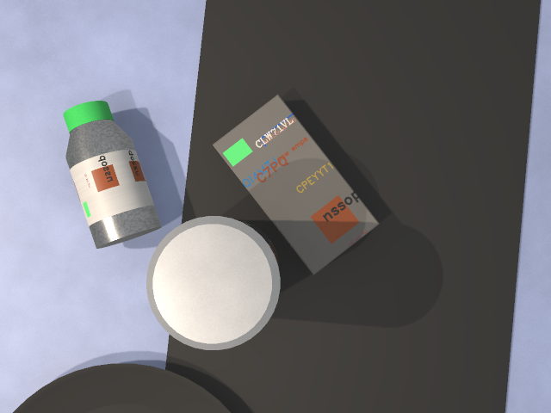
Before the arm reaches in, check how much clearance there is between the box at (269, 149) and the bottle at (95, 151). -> 0.05 metres.
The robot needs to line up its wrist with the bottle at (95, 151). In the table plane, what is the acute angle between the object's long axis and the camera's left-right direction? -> 71 deg.
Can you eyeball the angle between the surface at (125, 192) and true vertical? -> 59 deg.
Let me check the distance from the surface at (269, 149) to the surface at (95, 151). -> 0.11 metres.
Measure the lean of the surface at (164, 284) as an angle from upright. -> 90 deg.
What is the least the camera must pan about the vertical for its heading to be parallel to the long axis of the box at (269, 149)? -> 40 deg.
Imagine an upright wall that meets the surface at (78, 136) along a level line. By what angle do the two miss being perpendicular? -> 33 deg.
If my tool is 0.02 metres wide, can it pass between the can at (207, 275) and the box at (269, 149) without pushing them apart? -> No.
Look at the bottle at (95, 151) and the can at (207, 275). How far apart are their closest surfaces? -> 0.02 metres.
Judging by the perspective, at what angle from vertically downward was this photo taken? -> 2 deg.
